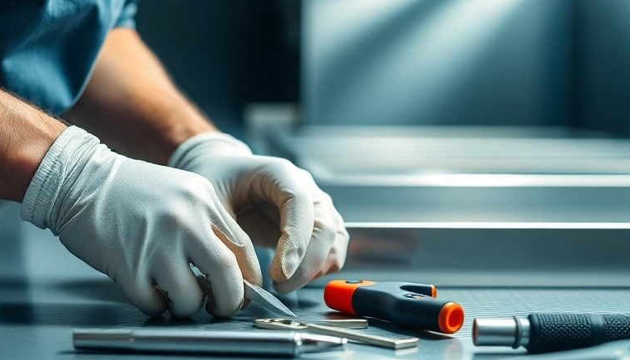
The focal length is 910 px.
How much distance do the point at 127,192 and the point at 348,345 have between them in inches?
11.2

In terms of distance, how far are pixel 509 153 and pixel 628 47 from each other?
553 millimetres

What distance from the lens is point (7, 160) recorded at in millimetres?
921

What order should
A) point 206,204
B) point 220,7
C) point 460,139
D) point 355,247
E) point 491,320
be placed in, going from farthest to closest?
point 220,7 → point 460,139 → point 355,247 → point 206,204 → point 491,320

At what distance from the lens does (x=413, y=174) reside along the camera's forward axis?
5.57ft

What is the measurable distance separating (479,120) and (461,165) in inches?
36.1

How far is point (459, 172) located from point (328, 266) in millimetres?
931

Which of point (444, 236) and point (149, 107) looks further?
point (149, 107)

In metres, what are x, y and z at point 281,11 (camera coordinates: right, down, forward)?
(-0.13, -0.64, 3.52)

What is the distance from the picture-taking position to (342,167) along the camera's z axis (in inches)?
81.4

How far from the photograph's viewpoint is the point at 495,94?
9.57ft

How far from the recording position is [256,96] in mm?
3681

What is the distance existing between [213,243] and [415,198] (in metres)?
0.58

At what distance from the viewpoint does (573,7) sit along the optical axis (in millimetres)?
2915

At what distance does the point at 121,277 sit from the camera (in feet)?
2.95

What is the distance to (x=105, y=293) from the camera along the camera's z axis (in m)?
1.02

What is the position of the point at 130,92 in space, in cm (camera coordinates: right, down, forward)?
(-31, -15, 155)

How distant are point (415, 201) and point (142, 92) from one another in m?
0.50

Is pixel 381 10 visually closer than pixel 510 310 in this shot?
No

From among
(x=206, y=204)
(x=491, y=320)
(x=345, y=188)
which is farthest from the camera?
(x=345, y=188)

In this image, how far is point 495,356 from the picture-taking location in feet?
2.47

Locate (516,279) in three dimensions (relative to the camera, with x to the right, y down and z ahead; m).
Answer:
(0.23, 0.12, 1.07)

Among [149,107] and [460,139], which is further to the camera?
[460,139]
